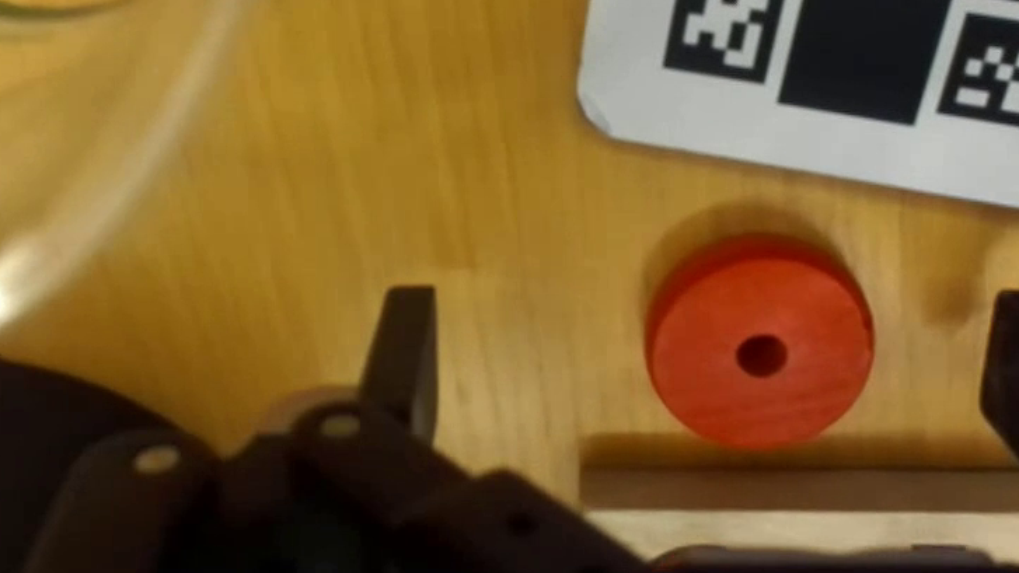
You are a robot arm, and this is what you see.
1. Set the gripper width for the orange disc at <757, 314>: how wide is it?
About 0.035 metres.
